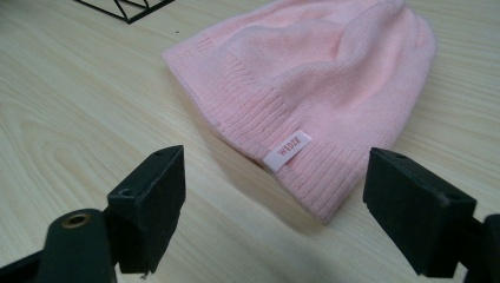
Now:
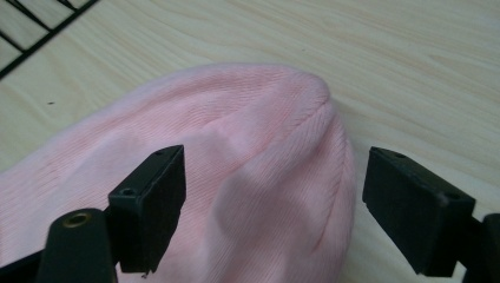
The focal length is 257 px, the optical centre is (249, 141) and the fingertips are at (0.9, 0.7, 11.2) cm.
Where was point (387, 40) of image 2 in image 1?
out of view
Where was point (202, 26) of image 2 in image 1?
out of view
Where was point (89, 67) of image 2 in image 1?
[203, 15]
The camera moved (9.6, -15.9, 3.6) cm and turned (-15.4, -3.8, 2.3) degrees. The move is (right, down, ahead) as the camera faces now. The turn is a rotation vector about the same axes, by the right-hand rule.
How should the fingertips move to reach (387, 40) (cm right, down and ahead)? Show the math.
Same point in image 1: out of view, so can't triangulate
Estimated depth ~ 18.8 cm
Right of the camera = (x - centre x) * depth / focal length = (387 - 249) * 18.8 / 257 = 10.1 cm
Down from the camera = (y - centre y) * depth / focal length = (40 - 141) * 18.8 / 257 = -7.4 cm
Offset = (right, down, depth) - fingertips = (10.1, -7.4, 18.8) - (0.9, 0.7, 11.2) = (9.2, -8.1, 7.6) cm
Is that point where the fingertips would close? no
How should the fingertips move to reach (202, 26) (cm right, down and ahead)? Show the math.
Same point in image 1: out of view, so can't triangulate
Estimated depth ~ 22.1 cm
Right of the camera = (x - centre x) * depth / focal length = (202 - 249) * 22.1 / 257 = -4.0 cm
Down from the camera = (y - centre y) * depth / focal length = (26 - 141) * 22.1 / 257 = -9.9 cm
Offset = (right, down, depth) - fingertips = (-4.0, -9.9, 22.1) - (0.9, 0.7, 11.2) = (-4.9, -10.6, 10.9) cm
Is that point where the fingertips would close? no
